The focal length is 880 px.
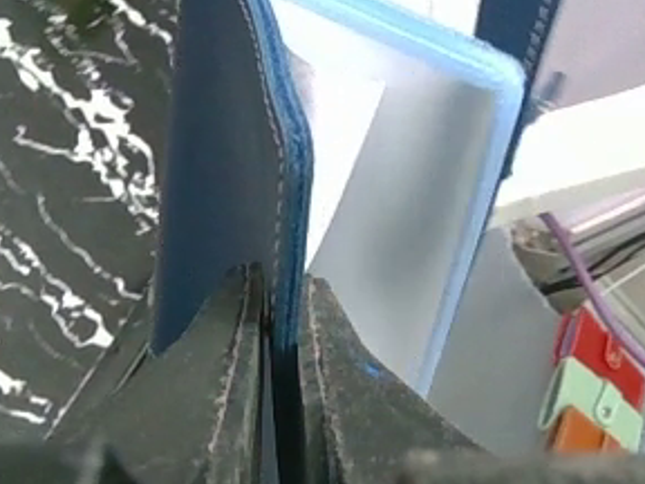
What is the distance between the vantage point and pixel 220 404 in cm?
8.9

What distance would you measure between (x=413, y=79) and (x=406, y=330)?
4.6cm

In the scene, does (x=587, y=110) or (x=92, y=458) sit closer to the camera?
(x=92, y=458)

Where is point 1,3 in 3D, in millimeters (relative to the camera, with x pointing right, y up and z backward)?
(-212, 157, -561)

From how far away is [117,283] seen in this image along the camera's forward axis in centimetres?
53.7

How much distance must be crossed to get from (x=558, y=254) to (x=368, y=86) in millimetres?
746

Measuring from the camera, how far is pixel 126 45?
24.42 inches

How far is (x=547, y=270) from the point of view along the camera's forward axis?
86.1 centimetres

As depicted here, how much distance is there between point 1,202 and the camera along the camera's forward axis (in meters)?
0.505

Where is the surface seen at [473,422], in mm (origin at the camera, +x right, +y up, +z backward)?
(119, -142, -709)

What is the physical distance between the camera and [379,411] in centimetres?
8.8

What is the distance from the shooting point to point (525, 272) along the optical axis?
0.847 metres

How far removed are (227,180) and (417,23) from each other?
0.137 ft

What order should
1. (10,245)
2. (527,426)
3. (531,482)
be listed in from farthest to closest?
(527,426)
(10,245)
(531,482)

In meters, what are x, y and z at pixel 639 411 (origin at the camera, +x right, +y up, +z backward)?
(0.293, -0.156, -0.832)

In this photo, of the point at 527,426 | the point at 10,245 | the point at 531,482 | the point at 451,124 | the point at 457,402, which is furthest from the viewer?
the point at 527,426

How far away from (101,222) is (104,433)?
0.483 meters

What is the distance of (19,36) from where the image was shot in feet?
1.837

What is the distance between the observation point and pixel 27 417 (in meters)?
0.467

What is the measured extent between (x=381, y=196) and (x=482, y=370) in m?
0.615

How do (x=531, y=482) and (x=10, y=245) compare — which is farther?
(x=10, y=245)

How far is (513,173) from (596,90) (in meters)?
0.304
